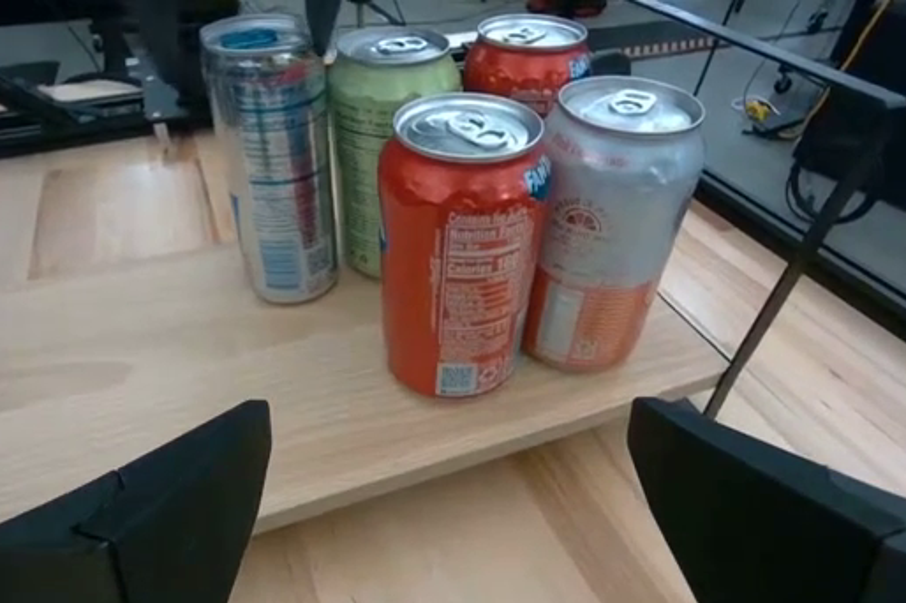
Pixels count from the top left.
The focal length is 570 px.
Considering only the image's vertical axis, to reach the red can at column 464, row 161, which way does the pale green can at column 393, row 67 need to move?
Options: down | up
down
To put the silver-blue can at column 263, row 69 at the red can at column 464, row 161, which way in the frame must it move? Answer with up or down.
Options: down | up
down
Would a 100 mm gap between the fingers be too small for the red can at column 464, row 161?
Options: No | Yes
No
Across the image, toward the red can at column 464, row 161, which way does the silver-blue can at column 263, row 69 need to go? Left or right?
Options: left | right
right
